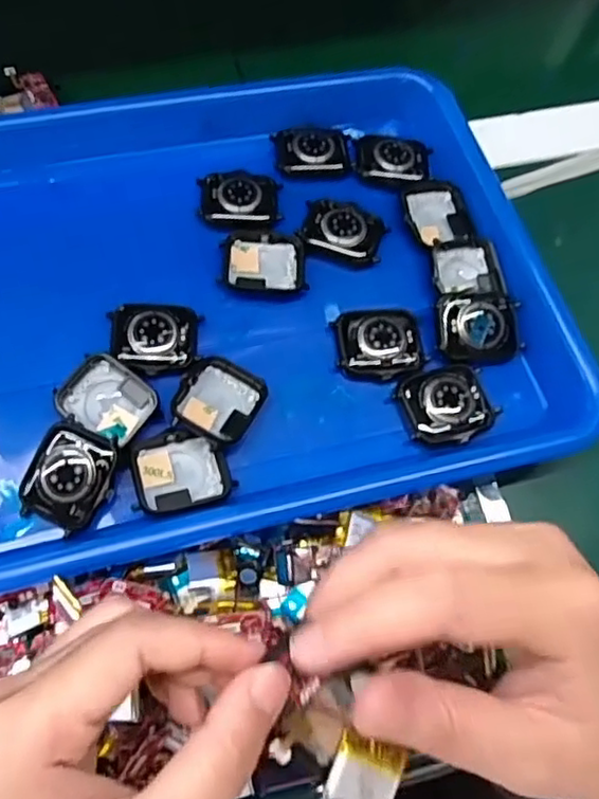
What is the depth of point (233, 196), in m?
0.36
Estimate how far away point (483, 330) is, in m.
0.34
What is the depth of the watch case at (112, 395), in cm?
31.4
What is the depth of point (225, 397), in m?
0.31
